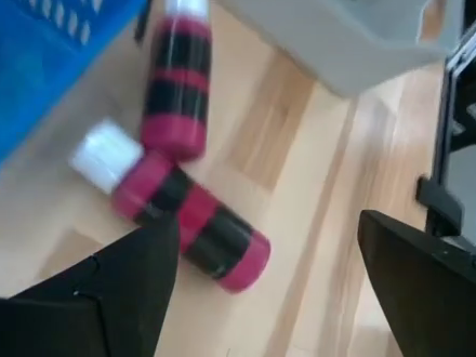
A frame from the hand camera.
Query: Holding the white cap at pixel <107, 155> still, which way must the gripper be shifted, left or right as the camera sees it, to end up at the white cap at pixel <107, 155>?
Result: left
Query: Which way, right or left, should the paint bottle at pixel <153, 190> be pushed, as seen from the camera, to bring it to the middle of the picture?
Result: right
